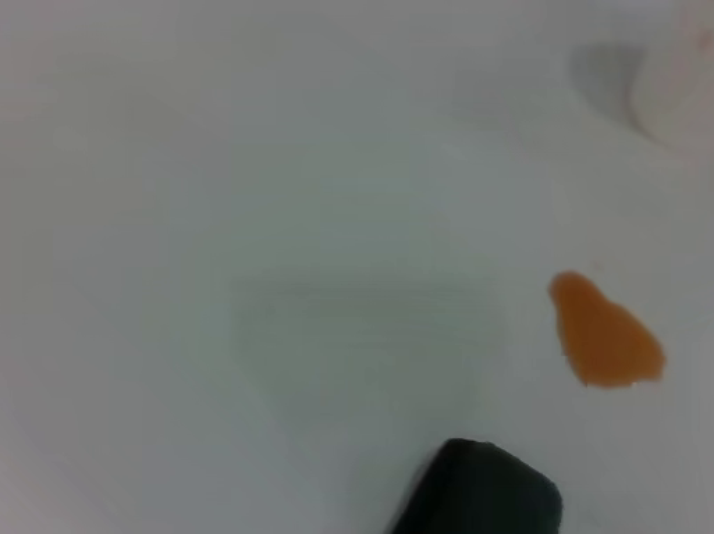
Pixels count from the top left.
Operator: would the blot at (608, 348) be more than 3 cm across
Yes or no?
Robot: yes
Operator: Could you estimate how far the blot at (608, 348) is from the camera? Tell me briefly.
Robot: Depth: 32.4 cm.
